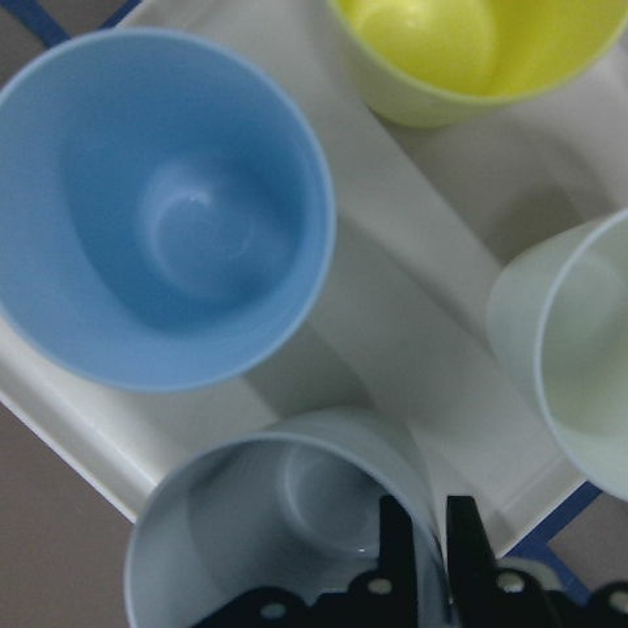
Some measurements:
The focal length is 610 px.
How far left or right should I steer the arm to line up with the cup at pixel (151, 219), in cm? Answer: 8.7 cm left
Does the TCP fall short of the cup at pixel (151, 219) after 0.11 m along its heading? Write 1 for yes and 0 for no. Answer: 0
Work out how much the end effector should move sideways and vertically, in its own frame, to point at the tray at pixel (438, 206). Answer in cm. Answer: 0.8 cm right / 9.0 cm up
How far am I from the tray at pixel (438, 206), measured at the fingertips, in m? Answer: around 0.111 m
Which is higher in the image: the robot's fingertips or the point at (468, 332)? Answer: the point at (468, 332)
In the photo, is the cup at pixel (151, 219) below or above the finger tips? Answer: above
